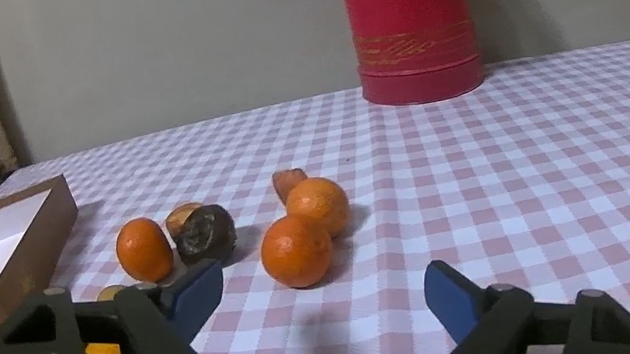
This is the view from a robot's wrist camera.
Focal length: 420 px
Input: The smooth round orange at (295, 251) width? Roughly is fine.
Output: About 4 cm.
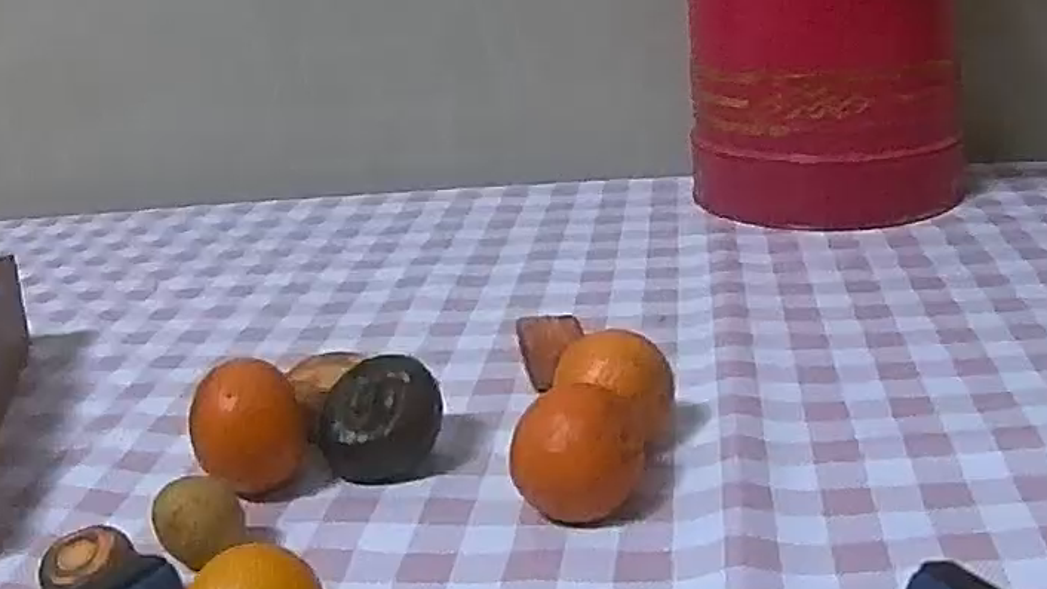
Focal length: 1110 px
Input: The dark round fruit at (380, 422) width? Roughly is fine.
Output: About 4 cm.
